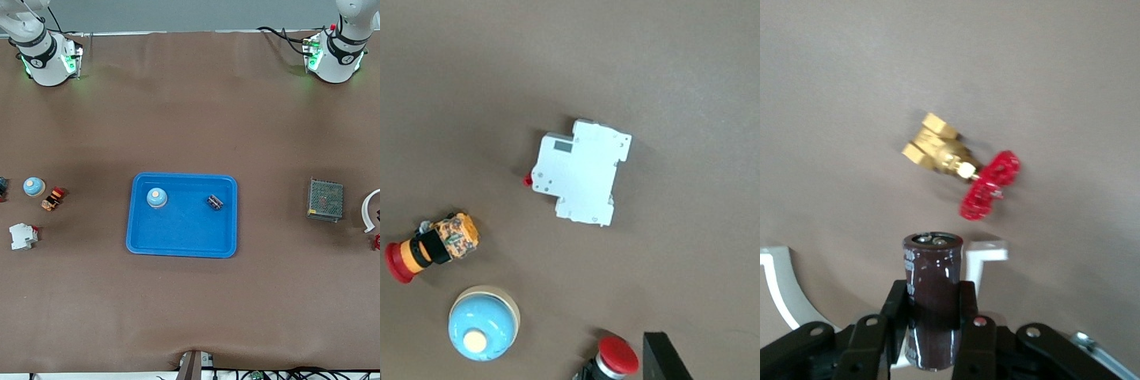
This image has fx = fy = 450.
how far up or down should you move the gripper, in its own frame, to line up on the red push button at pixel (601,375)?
I'd say 13.1 centimetres down.
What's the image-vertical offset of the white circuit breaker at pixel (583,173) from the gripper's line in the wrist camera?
Just 4.2 centimetres up.
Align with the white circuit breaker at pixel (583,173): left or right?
From what I can see, right.
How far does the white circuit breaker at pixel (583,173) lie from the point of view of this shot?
Roughly 34.6 centimetres from the viewpoint.
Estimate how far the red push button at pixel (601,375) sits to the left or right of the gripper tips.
It's 6.5 centimetres to the right.
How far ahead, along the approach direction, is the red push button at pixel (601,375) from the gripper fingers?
That'd be 19.8 centimetres.
